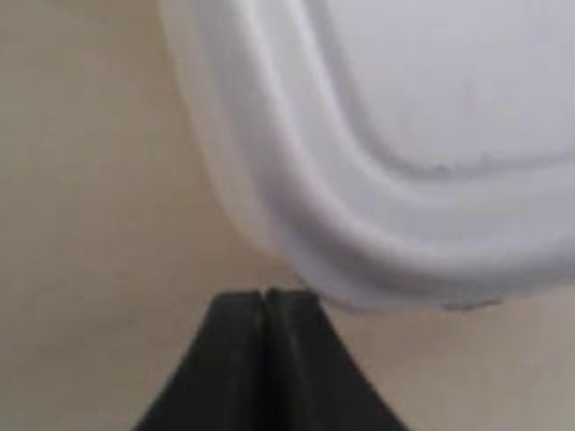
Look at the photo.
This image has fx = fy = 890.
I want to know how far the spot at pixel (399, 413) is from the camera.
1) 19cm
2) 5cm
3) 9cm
1) 19cm
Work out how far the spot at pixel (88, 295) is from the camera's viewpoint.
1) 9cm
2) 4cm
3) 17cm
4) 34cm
3) 17cm
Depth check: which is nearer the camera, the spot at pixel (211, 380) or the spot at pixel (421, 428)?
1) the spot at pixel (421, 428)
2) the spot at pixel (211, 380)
2) the spot at pixel (211, 380)
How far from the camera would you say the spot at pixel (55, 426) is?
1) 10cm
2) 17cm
2) 17cm
